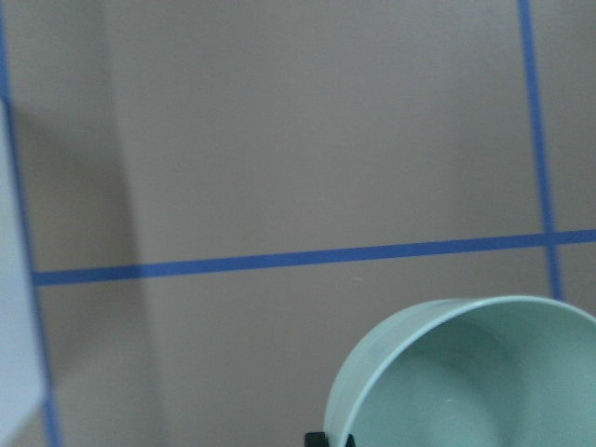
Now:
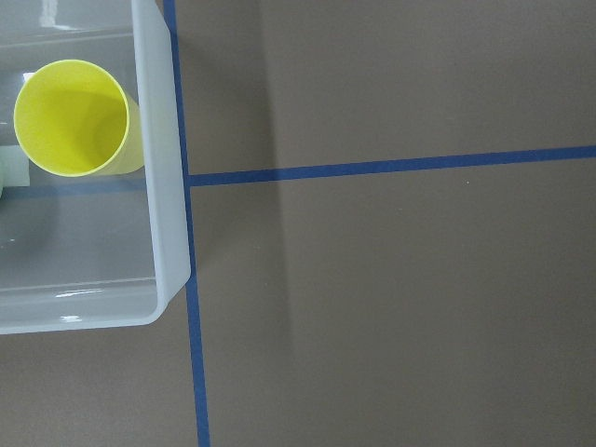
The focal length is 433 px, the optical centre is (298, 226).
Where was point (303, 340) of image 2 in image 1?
out of view
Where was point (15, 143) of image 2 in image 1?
out of view
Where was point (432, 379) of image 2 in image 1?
out of view
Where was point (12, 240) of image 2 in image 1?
out of view
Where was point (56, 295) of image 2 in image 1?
out of view
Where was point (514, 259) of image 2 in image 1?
hidden
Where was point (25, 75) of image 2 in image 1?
out of view
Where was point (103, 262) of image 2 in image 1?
out of view
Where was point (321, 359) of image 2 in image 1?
out of view
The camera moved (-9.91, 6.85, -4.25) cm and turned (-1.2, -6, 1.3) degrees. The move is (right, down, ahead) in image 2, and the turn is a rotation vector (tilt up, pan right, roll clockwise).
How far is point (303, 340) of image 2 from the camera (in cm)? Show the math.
Match in image 1: out of view, so can't triangulate
Depth by eye ≈ 36.9 cm
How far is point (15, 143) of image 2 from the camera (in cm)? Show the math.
Match in image 1: out of view, so can't triangulate
Depth by eye ≈ 36.6 cm
